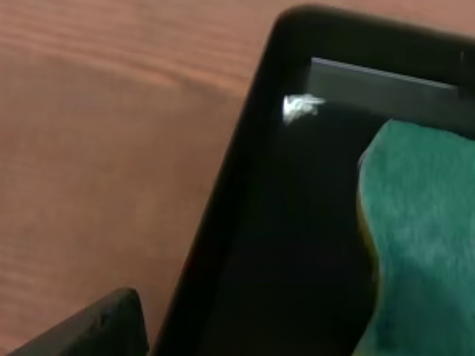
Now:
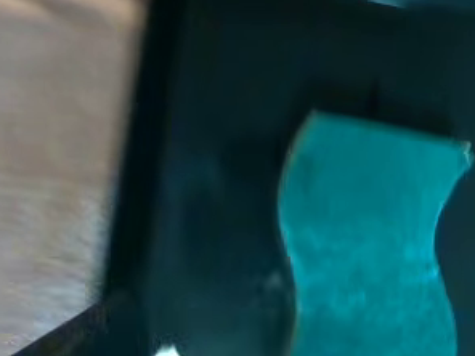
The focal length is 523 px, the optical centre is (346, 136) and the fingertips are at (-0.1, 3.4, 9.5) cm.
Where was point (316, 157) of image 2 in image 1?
[389, 146]
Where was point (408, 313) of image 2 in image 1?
out of view
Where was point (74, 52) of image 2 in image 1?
[201, 110]
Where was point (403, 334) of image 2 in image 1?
out of view
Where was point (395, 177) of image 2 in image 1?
[454, 162]
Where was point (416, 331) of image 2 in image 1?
out of view
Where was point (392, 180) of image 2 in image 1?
[452, 165]
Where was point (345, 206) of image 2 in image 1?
[416, 180]
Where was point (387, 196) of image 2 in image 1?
[449, 175]
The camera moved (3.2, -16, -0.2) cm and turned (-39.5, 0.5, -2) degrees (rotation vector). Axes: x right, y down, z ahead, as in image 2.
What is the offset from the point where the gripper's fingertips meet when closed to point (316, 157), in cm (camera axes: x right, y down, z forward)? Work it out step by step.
Same point in image 1: (389, 146)
Lens distortion: small
Corrected for the turn = (389, 146) rotated by (39.5, -0.5, 2) degrees = (403, -276)
Disparity in y = -276 − 157 = -433 px
Pixels from centre = -276 − 136 = -412 px
Depth = (focal length × move down − pixels from centre × move ahead) ÷ disparity = (523 × (-16) − (-412) × (-0.2)) ÷ (-433) = (-8368 − 82.4) ÷ (-433) = -8450.4 ÷ (-433) = 19.5 cm
Right of the camera = (x − centre x) × depth ÷ focal length = (316 − 346) × 19.5 ÷ 523 = -1.1 cm
Down from the camera = (y − centre y) × depth ÷ focal length = (157 − 136) × 19.5 ÷ 523 = 0.8 cm
From the fingertips = (right, down, depth) − fingertips = (-1.1, 0.8, 19.5) − (-0.1, 3.4, 9.5) = (-1.0, -2.6, 10.0) cm
If I closed now, would that point be between the fingertips? no
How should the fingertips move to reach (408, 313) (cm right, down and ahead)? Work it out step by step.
Same point in image 1: out of view, so can't triangulate
Depth by eye ≈ 20.1 cm
Right of the camera = (x − centre x) × depth ÷ focal length = (408 − 346) × 20.1 ÷ 523 = 2.4 cm
Down from the camera = (y − centre y) × depth ÷ focal length = (313 − 136) × 20.1 ÷ 523 = 6.8 cm
From the fingertips = (right, down, depth) − fingertips = (2.4, 6.8, 20.1) − (-0.1, 3.4, 9.5) = (2.5, 3.4, 10.6) cm
If I closed now, would that point be between the fingertips? no
